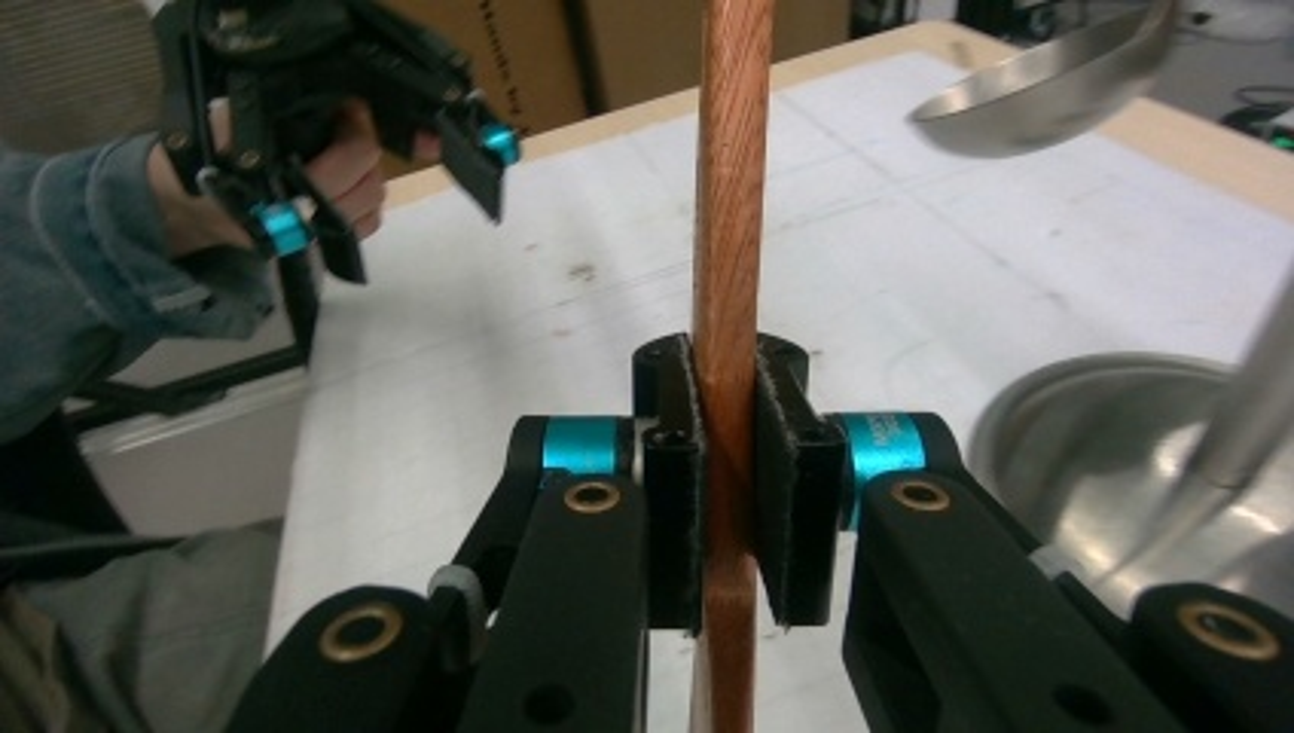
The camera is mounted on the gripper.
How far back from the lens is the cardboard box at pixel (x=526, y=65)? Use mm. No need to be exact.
1574 mm.
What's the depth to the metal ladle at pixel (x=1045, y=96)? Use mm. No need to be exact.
169 mm.
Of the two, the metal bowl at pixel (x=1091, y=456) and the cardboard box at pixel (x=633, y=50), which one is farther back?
The cardboard box.
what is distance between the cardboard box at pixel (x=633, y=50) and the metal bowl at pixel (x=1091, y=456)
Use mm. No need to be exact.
1688 mm.
